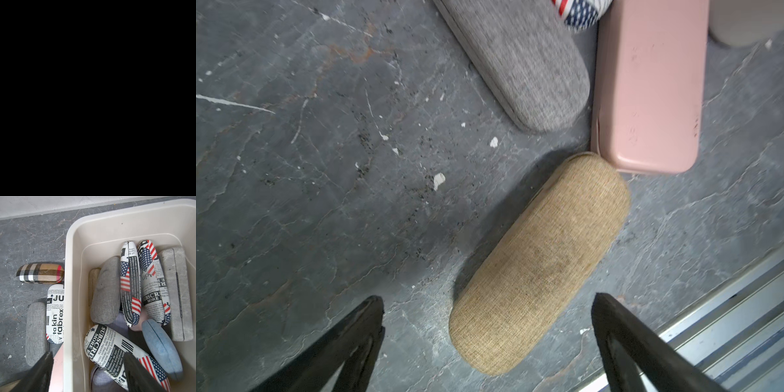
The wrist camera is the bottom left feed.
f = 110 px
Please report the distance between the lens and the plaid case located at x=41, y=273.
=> 342 mm
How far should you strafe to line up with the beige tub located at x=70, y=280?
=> Left 31 mm
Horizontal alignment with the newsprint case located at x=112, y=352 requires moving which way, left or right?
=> Right
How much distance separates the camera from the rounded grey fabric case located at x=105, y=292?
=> 213 mm
